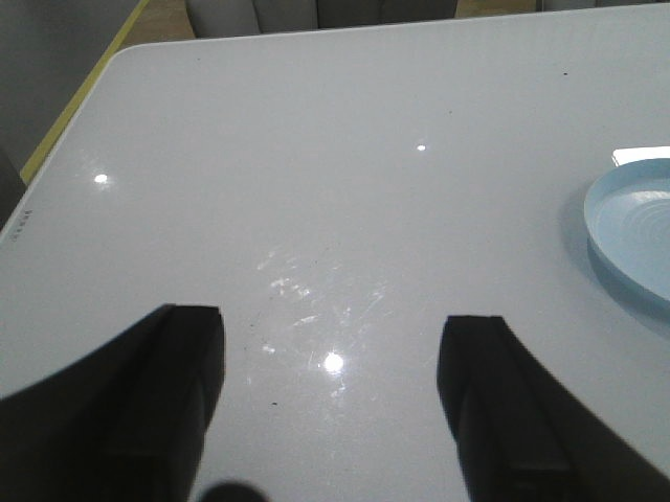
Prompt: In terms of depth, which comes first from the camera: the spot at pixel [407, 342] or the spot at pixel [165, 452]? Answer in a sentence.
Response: The spot at pixel [165, 452] is in front.

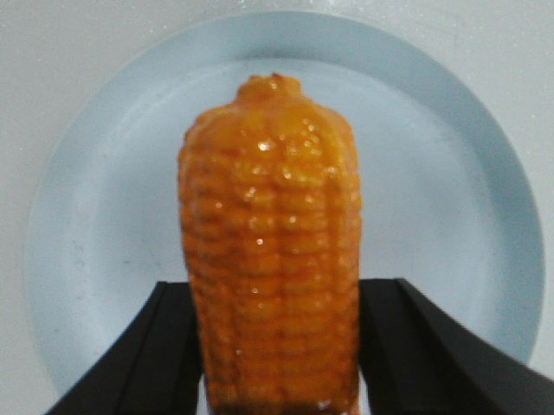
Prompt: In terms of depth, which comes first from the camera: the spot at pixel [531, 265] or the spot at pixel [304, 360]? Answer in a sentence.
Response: The spot at pixel [304, 360] is in front.

